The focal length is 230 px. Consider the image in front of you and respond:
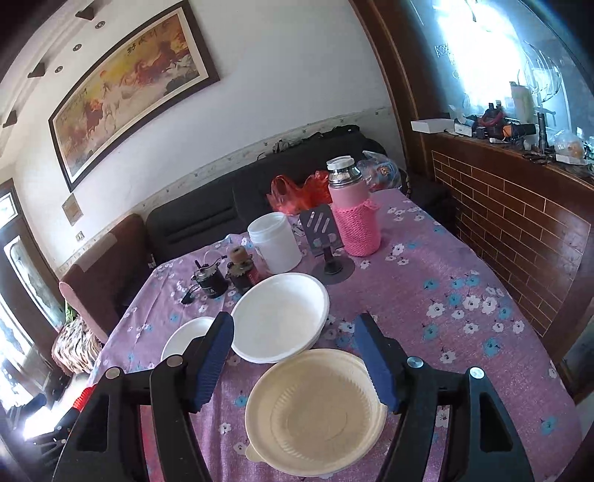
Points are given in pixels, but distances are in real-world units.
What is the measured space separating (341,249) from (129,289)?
5.060ft

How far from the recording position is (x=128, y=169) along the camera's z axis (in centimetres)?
150.9

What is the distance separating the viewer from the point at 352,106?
1422 mm

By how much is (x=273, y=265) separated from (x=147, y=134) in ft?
5.877

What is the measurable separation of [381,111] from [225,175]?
4.318 feet

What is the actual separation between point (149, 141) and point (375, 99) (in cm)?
184.0

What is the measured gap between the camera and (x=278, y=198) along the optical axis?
114.4 cm

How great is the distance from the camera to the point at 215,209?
1515 mm

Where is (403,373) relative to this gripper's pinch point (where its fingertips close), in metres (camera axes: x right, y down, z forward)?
(0.037, 0.005, -0.064)

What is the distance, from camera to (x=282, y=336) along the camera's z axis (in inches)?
13.11

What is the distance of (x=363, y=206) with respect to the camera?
37.5 centimetres

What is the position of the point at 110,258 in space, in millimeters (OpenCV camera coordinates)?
(-1324, 20, 1265)

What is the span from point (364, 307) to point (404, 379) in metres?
0.284

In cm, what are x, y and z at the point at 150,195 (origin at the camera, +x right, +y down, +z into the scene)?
(-124.4, -52.3, 166.3)

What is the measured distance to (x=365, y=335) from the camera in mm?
91

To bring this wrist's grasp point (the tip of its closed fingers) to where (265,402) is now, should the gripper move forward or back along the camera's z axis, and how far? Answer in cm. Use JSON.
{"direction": "forward", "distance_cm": 9.4}

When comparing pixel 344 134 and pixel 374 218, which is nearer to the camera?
pixel 374 218

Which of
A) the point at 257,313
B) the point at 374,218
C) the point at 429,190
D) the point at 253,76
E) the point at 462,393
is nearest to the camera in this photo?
the point at 462,393

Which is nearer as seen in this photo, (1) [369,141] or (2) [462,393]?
(2) [462,393]

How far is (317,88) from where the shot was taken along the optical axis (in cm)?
134.6

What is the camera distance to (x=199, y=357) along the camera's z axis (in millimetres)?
74

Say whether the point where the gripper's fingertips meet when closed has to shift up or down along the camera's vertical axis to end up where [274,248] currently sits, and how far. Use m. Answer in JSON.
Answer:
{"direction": "up", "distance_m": 0.051}

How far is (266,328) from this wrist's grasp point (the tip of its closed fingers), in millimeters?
233

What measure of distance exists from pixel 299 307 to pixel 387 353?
0.943 ft

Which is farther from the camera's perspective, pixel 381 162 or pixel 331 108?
pixel 331 108

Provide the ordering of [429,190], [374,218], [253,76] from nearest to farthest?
[374,218] < [429,190] < [253,76]

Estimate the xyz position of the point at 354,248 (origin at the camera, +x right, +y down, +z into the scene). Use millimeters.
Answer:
(117, -14, 429)
